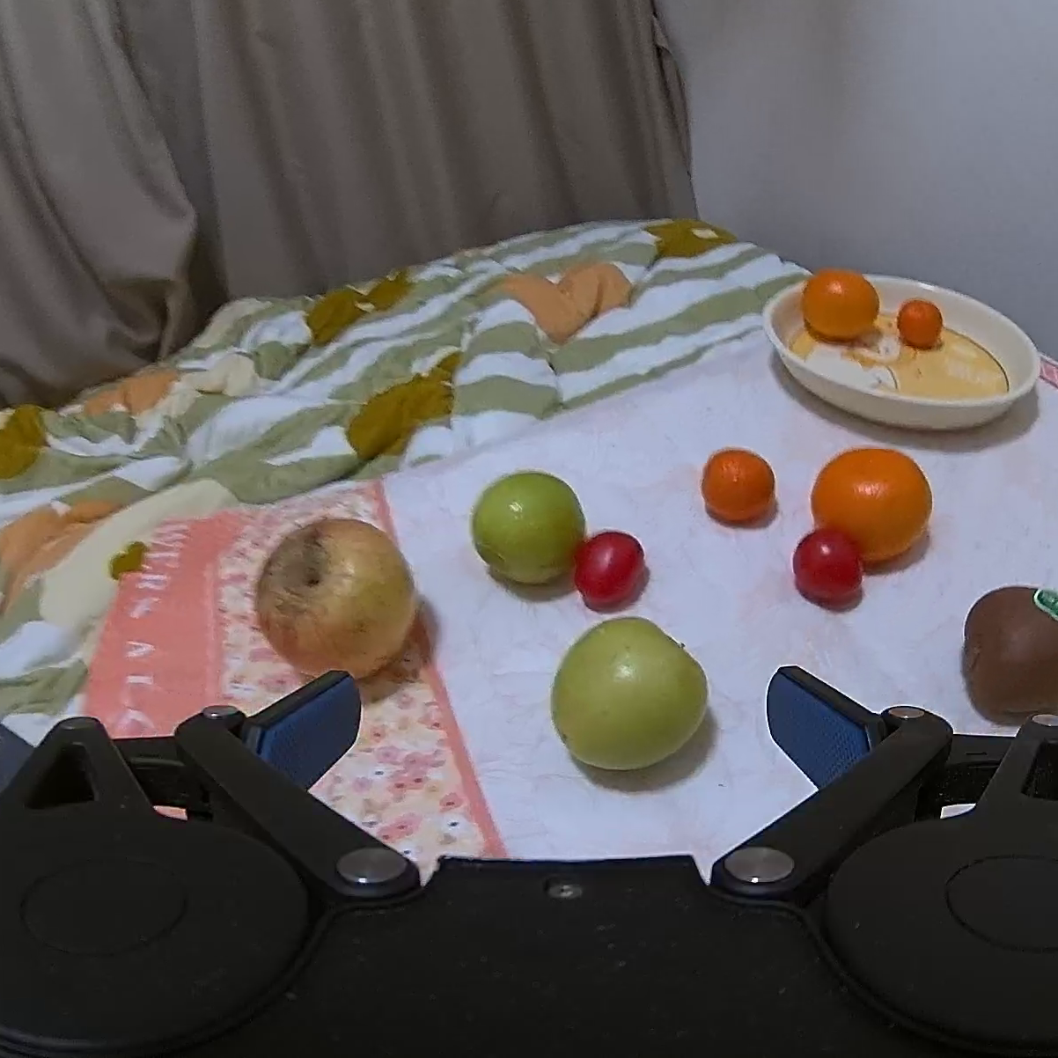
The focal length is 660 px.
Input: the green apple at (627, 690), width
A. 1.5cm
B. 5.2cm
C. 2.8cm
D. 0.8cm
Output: B
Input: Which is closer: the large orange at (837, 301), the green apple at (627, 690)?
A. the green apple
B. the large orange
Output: A
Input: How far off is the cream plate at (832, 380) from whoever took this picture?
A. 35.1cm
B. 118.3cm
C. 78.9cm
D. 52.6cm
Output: A
